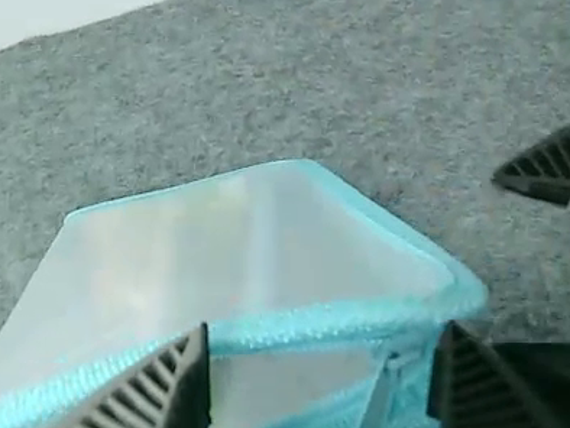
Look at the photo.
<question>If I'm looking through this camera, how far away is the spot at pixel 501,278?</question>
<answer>26.3 cm</answer>
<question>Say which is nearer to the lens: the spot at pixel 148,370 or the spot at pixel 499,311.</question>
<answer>the spot at pixel 148,370</answer>
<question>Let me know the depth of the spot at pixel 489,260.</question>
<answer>26.7 cm</answer>
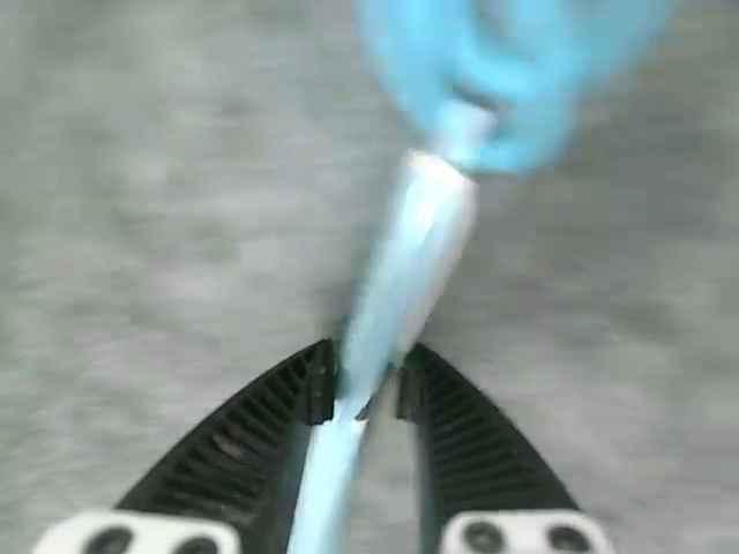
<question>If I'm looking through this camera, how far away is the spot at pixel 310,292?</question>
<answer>12.0 cm</answer>
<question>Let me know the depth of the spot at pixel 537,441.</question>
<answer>13.8 cm</answer>
